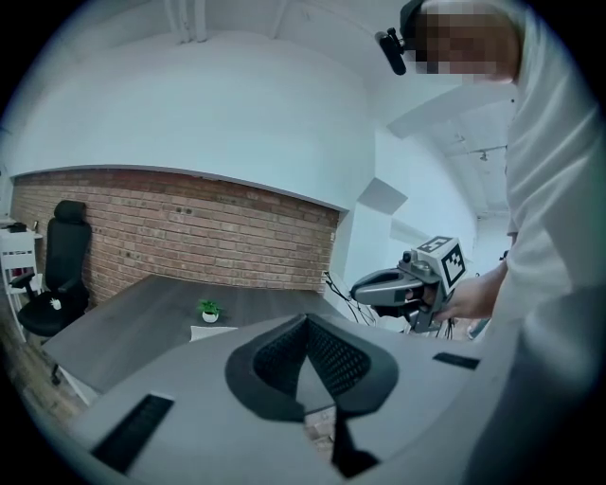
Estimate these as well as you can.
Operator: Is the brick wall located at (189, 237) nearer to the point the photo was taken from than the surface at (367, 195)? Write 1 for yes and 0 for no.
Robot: 1
